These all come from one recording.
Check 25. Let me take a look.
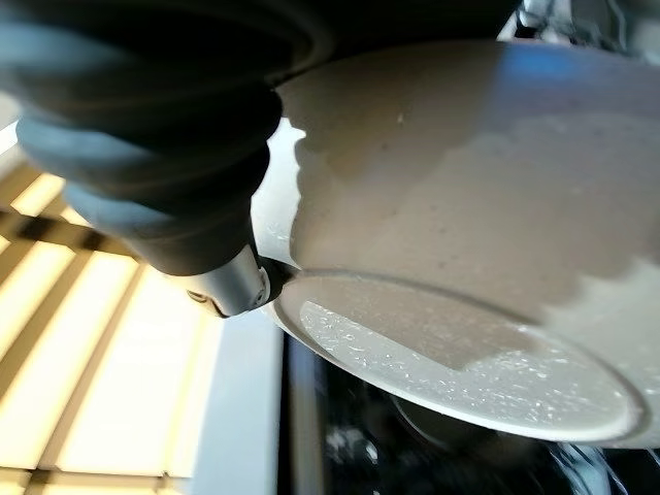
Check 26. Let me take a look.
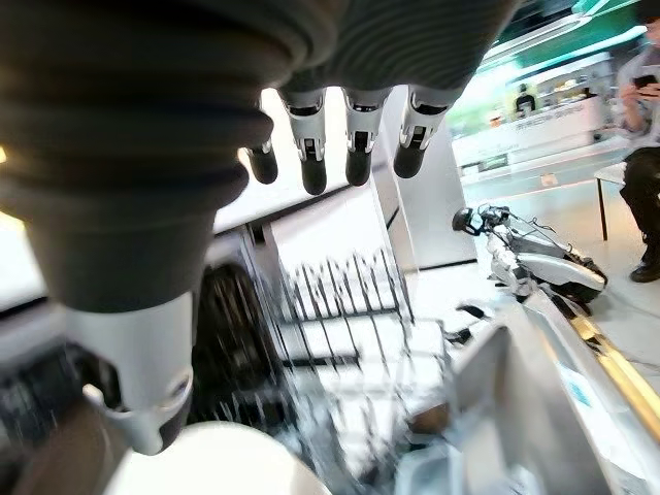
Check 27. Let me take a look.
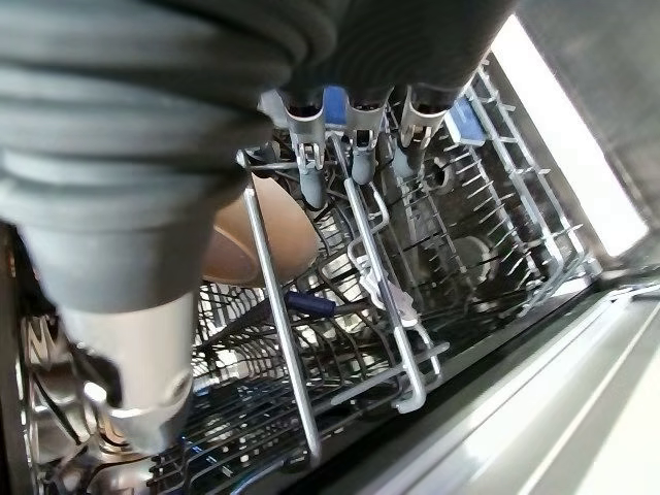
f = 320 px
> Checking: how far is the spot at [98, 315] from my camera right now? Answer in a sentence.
Along the camera's viewing axis, the spot at [98, 315] is 7.2 cm out.
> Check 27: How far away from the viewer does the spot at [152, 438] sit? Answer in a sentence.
Along the camera's viewing axis, the spot at [152, 438] is 10.2 cm out.
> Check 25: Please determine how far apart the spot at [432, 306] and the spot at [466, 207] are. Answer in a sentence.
Going straight from the spot at [432, 306] to the spot at [466, 207] covers 3.1 cm.
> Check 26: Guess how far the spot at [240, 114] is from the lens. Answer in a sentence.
The spot at [240, 114] sits 6.4 cm from the camera.
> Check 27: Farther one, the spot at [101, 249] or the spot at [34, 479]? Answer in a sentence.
In terms of distance to the camera, between the spot at [101, 249] and the spot at [34, 479] the larger belongs to the spot at [34, 479].
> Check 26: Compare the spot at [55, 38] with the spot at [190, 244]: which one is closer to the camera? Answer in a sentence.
Of the spot at [55, 38] and the spot at [190, 244], the lower depth value goes to the spot at [55, 38].
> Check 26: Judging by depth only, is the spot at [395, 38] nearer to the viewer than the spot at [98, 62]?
no
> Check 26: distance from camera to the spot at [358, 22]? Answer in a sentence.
The camera's distance to the spot at [358, 22] comes out to 7.4 cm.
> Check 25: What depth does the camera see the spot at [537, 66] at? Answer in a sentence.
The distance from the camera to the spot at [537, 66] is 6.6 cm.
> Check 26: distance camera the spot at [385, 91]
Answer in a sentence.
The distance from the camera to the spot at [385, 91] is 11.9 cm.
